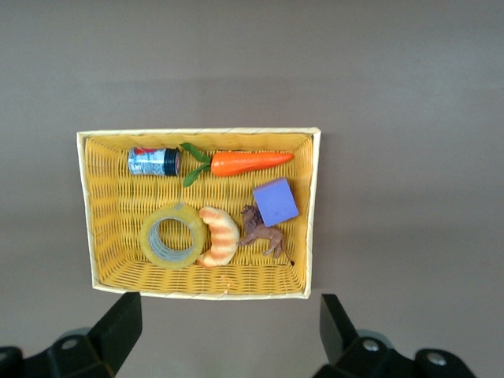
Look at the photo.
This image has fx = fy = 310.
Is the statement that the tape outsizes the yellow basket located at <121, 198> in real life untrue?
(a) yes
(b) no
a
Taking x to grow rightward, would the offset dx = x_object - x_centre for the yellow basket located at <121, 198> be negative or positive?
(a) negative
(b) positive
a
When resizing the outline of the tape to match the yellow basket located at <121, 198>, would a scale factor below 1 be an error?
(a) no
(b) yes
b
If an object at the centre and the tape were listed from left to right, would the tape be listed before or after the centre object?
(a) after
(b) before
b
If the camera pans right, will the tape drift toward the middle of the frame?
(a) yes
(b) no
b
